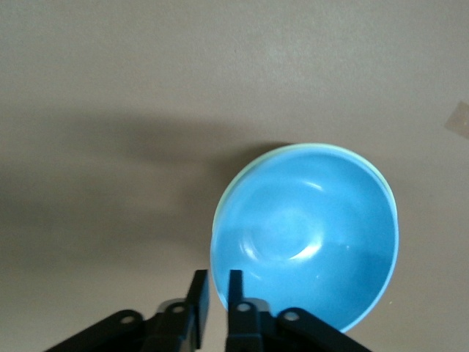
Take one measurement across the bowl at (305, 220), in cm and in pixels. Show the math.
Actual size ~ 12.7 cm
Edges: (215, 213), (397, 250)
Apparent size = sqrt((397 - 215)**2 + (250 - 213)**2) = 186 px
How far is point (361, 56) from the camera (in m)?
0.22
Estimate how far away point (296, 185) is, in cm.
21.8
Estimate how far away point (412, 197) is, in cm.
26.1
